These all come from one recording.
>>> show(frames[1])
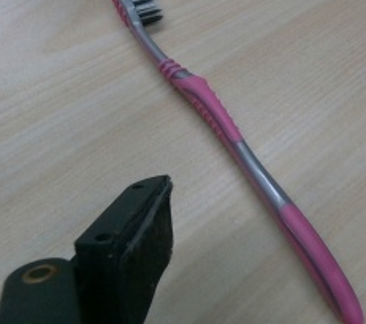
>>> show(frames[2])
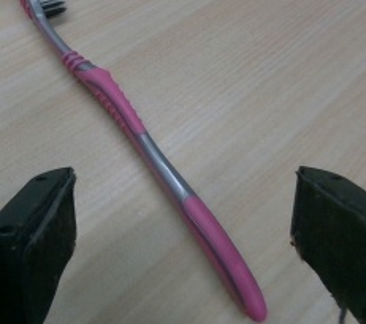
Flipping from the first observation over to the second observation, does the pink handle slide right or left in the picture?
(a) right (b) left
(b) left
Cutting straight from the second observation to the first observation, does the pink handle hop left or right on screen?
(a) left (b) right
(b) right
